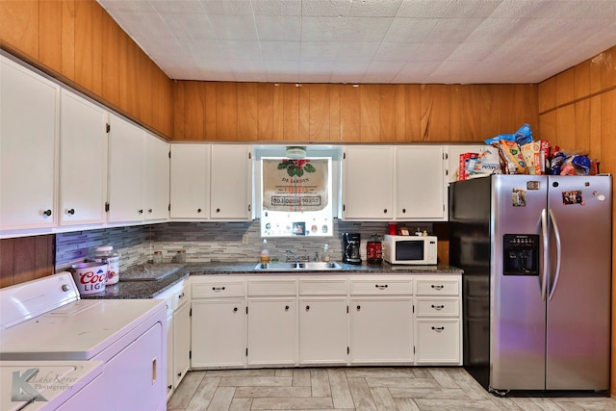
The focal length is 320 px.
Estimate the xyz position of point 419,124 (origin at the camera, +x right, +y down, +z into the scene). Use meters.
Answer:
(1.13, -0.83, 3.24)

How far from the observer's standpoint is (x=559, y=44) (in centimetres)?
244

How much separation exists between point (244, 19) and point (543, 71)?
2.72 m

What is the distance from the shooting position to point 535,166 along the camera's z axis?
252 centimetres

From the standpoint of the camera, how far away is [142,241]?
3.04m

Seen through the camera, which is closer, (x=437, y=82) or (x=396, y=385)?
(x=396, y=385)

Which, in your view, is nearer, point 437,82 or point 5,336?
point 5,336

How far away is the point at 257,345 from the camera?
107 inches

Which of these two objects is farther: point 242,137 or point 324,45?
point 242,137

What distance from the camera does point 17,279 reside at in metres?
1.58

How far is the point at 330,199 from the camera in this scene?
3318 millimetres

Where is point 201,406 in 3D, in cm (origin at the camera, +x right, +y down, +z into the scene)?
(-76, 144, 227)

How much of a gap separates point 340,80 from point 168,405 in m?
3.09

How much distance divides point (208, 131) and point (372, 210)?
1805 millimetres

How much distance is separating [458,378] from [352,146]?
220cm

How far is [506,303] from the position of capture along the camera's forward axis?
2396mm

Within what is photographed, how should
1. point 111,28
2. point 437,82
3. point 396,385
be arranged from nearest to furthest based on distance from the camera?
point 111,28 → point 396,385 → point 437,82

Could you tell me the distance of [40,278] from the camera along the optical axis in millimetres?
1673

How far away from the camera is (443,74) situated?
3004 mm

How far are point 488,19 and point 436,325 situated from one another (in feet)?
7.84

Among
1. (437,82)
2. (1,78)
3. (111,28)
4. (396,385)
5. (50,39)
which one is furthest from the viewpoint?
(437,82)

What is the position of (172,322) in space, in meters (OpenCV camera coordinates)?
(-0.97, 0.84, 2.28)

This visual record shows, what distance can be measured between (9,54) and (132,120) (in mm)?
990
